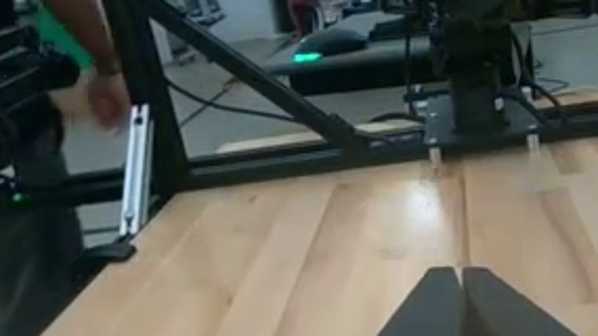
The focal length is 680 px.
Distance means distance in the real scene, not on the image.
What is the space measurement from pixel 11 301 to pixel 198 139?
0.290 meters

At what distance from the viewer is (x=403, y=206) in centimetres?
64.2

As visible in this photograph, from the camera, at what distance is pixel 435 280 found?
0.314 ft

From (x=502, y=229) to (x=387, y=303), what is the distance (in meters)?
0.136

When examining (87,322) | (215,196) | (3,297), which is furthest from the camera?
(215,196)

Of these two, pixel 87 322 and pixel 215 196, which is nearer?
pixel 87 322

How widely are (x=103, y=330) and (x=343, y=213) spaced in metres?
0.240

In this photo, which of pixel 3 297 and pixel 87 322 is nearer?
pixel 87 322

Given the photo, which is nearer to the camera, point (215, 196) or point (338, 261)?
point (338, 261)

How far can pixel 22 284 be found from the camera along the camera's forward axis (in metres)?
0.672

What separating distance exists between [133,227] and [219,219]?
0.302ft

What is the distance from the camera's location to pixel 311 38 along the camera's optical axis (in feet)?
3.927

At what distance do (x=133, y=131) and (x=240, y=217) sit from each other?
17.8 cm

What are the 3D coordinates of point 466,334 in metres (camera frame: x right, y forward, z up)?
(0.021, 0.083, -0.021)

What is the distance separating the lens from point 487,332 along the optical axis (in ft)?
0.266

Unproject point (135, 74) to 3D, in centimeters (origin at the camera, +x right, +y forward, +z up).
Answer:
(-17.7, 78.8, 10.4)

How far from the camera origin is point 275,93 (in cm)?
76.7

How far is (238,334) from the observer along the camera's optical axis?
0.489m

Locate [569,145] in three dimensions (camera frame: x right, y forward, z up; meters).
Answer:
(0.293, 0.698, 0.024)

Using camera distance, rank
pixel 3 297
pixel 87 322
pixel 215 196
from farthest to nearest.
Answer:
pixel 215 196 > pixel 3 297 > pixel 87 322

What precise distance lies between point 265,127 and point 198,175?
0.104m

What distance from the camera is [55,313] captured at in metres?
0.593

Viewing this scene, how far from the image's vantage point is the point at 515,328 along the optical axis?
7.9 cm
